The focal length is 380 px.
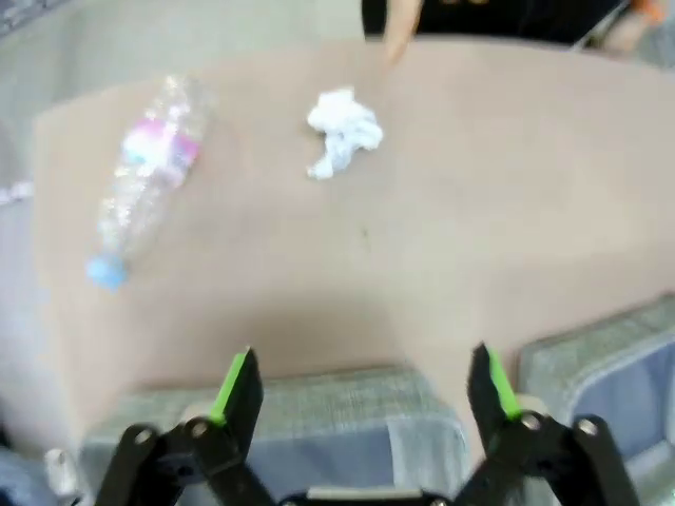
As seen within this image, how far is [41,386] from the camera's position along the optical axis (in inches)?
41.70

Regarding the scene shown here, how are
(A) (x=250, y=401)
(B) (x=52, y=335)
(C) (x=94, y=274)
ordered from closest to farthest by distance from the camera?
(A) (x=250, y=401)
(C) (x=94, y=274)
(B) (x=52, y=335)

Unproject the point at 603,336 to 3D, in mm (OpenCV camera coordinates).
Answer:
(235, 70, 284)

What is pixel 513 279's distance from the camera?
0.32m

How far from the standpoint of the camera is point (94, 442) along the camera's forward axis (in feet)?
0.67

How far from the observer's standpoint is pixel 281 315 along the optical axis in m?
0.30

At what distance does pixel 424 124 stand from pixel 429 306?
0.509 ft

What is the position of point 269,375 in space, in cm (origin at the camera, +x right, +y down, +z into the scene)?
(-6.0, 9.6, 30.2)

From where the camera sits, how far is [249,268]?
30.3cm

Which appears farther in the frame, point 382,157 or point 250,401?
point 382,157

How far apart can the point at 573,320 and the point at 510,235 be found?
0.11m

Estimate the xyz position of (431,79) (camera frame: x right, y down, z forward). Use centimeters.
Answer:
(8.1, -16.2, 31.4)

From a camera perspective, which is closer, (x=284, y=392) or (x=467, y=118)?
(x=284, y=392)

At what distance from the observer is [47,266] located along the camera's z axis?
29.0cm

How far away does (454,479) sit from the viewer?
0.23 metres

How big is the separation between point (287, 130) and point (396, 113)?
94mm

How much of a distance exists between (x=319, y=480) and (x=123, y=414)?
173mm

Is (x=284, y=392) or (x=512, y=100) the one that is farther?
(x=512, y=100)

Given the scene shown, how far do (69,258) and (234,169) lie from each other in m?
0.18

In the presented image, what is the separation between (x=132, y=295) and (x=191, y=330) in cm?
6.2

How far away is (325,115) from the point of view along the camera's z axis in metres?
0.27

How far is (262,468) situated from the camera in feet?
0.97

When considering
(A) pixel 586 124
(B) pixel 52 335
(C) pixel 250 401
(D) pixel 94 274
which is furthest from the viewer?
(A) pixel 586 124
